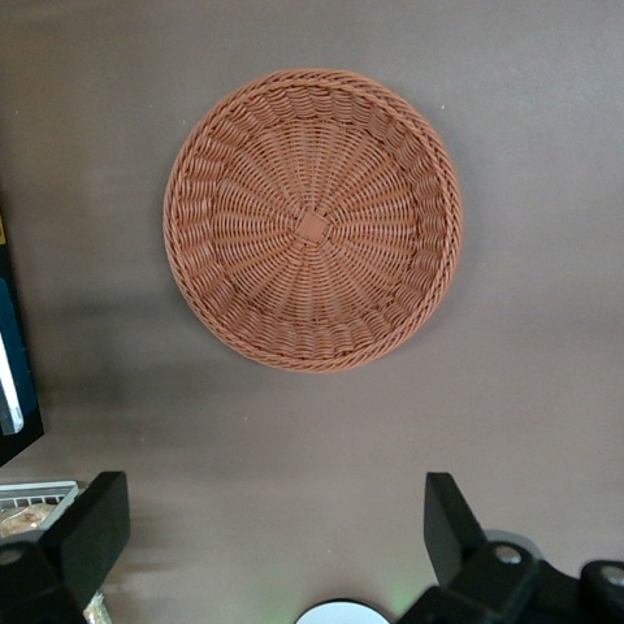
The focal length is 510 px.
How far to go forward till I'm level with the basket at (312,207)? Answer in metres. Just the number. 0.389
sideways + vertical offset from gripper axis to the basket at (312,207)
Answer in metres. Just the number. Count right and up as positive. (0.009, 0.107)
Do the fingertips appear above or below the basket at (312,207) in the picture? below
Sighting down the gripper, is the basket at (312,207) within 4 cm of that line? no
